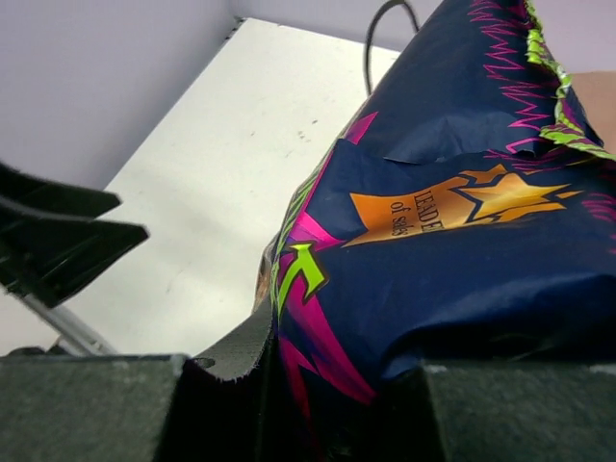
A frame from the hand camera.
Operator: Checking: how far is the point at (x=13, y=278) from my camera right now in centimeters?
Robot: 25.3 centimetres
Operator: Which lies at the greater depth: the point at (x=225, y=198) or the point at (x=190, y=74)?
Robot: The point at (x=190, y=74)
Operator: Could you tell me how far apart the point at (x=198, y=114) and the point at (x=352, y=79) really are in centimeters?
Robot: 31.2 centimetres
